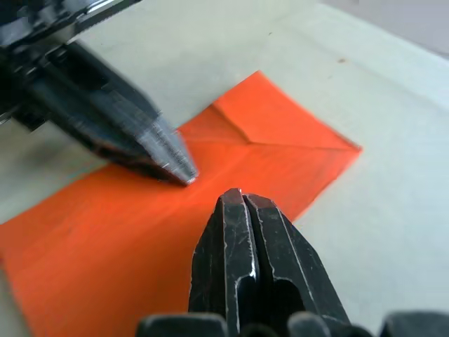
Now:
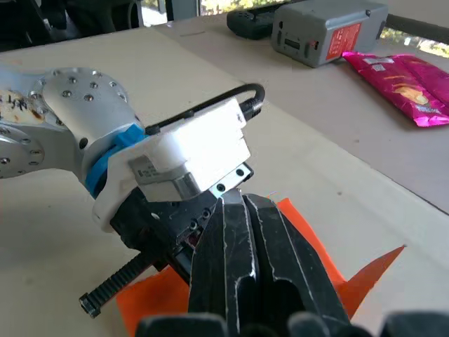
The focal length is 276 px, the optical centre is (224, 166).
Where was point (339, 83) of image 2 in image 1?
out of view
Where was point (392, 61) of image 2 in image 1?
out of view
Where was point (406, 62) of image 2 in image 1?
out of view
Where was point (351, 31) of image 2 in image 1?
out of view
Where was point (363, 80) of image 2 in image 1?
out of view
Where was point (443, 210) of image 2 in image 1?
out of view
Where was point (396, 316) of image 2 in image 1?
on the gripper
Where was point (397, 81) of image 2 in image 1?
out of view
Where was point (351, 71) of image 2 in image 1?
out of view
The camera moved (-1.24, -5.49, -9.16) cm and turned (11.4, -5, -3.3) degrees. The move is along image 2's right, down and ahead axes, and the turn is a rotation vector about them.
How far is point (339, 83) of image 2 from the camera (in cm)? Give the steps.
Same point in image 1: out of view, so can't triangulate
Depth ~ 40.2 cm
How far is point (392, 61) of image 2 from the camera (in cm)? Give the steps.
Same point in image 1: out of view, so can't triangulate
Depth ~ 41.6 cm
